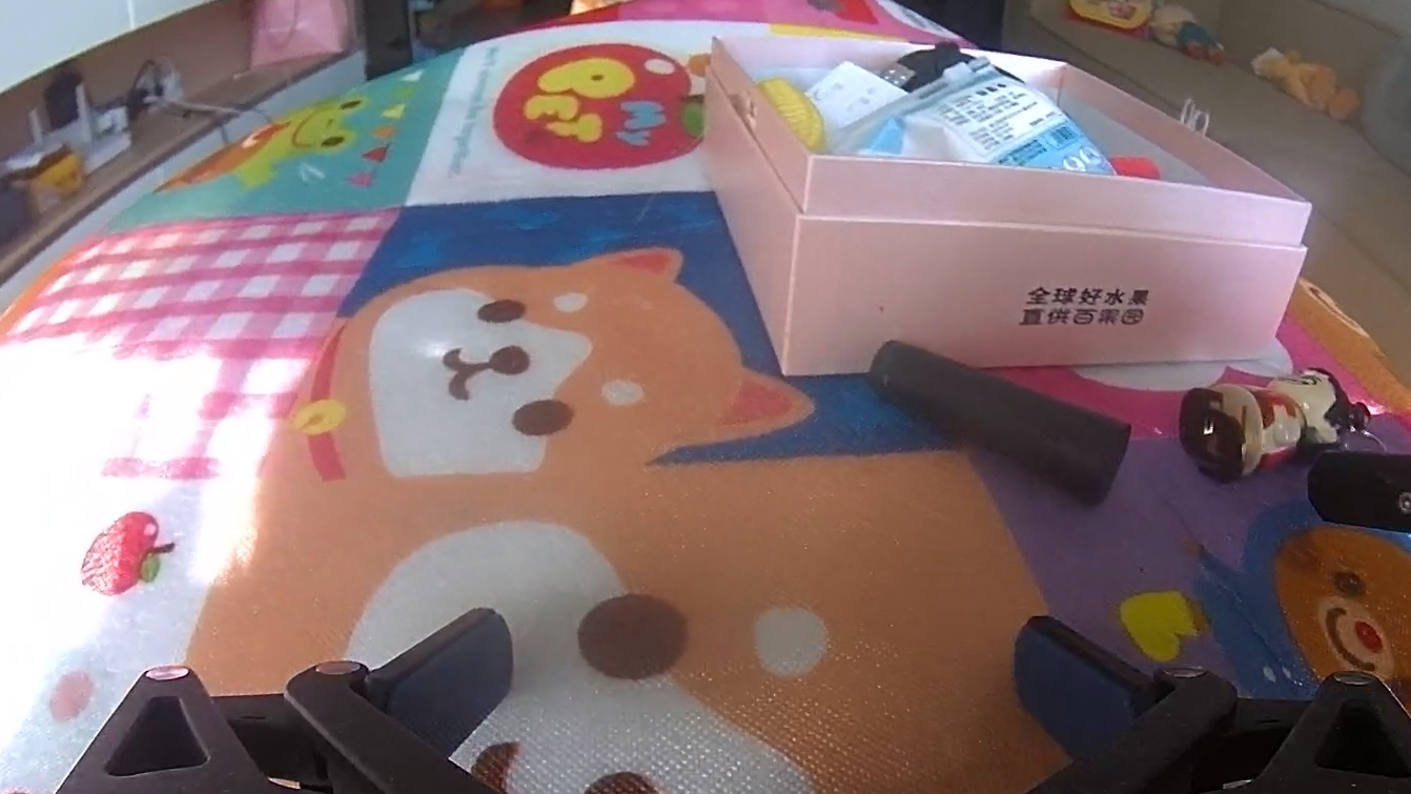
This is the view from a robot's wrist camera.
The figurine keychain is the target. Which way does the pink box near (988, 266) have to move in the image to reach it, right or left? right
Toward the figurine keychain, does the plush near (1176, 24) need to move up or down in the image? down
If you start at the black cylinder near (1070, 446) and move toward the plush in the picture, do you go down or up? up
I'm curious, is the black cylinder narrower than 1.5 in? yes
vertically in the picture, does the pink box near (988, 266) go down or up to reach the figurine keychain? down
